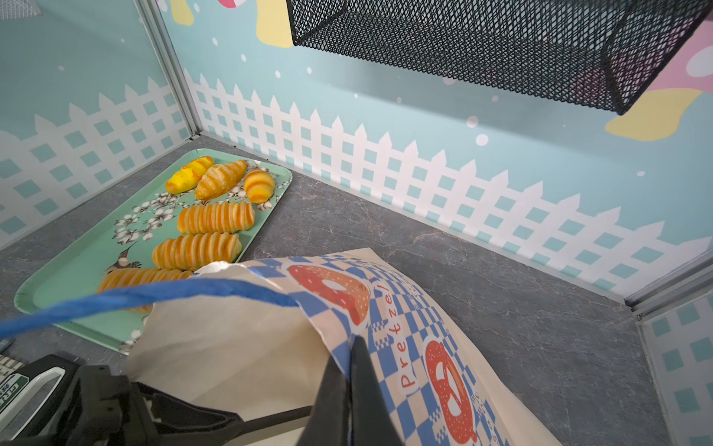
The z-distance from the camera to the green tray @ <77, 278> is 441 mm.
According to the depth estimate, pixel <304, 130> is 633 mm from the camera.
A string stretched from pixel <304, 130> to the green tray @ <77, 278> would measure 514 mm.
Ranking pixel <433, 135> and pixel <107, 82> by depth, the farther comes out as pixel <107, 82>.
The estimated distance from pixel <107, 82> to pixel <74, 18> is 118 mm.
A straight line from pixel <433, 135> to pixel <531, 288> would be 338 mm long.
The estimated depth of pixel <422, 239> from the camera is 548 mm.
